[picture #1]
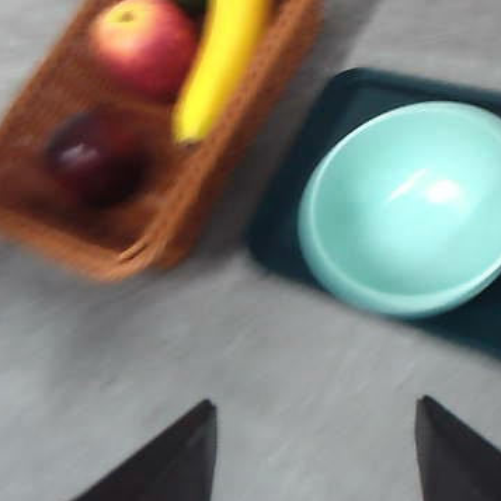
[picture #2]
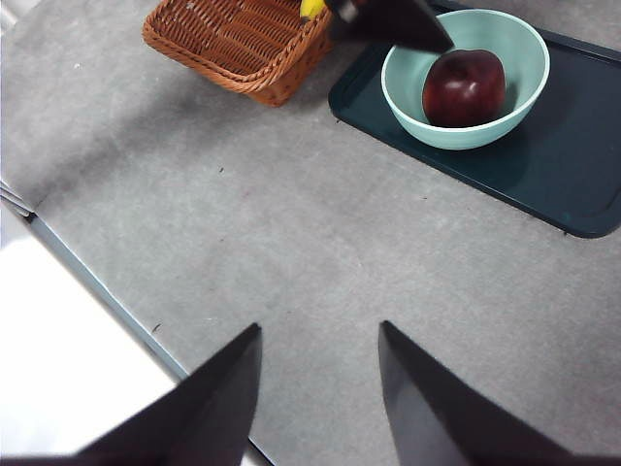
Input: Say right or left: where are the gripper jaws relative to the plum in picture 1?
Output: Right
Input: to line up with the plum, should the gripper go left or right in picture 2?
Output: Right
